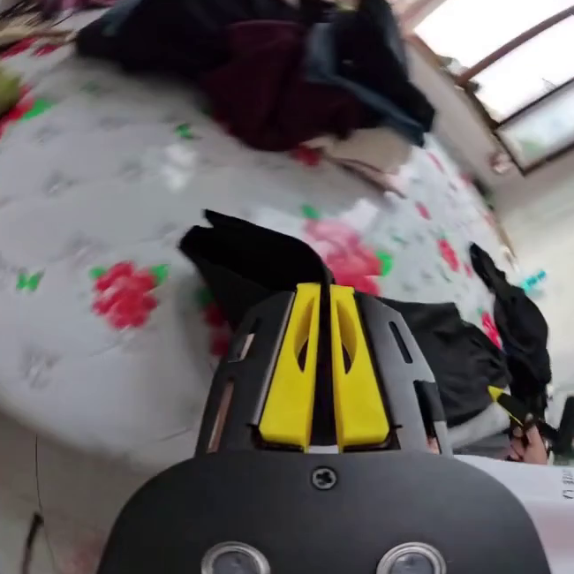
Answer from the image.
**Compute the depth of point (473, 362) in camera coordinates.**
Around 63.4 centimeters.

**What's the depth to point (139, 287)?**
Looks like 32.0 centimeters.

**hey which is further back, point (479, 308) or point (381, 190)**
The farther one is point (479, 308).

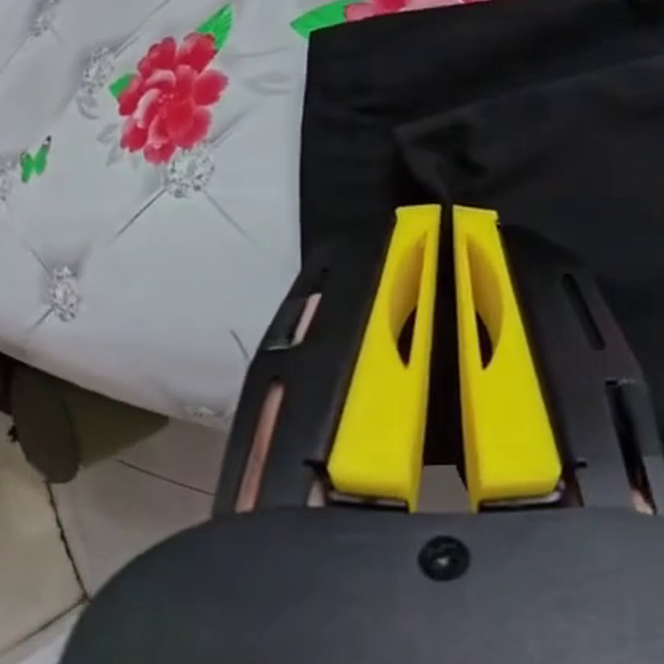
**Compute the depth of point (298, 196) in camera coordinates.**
Around 23.4 centimeters.

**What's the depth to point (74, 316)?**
Looks like 31.3 centimeters.

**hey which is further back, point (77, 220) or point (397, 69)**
The farther one is point (77, 220).

